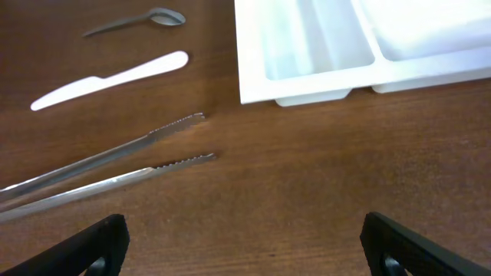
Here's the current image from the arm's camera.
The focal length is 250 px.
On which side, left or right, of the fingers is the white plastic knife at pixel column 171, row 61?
left
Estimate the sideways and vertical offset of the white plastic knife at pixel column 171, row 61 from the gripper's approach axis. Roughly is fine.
left 8 cm, up 3 cm
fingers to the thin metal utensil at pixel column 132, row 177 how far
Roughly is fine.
14 cm
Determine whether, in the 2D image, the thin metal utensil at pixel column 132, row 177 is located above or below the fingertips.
above
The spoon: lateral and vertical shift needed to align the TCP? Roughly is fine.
left 9 cm, up 7 cm
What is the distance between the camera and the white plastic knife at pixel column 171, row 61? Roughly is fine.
26 cm
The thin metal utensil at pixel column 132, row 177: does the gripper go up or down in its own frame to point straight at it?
down
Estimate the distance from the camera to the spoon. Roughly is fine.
29 cm
